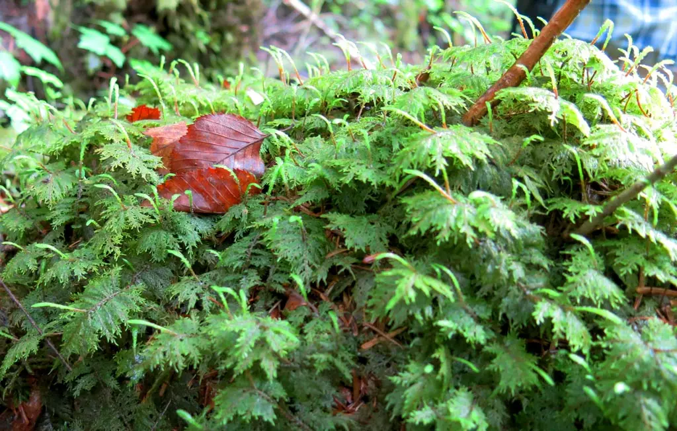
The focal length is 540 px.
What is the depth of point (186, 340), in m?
0.228
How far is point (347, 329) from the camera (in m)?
0.238
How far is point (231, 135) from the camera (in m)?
0.288
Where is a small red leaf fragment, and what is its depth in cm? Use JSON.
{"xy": [207, 190], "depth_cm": 27.1}
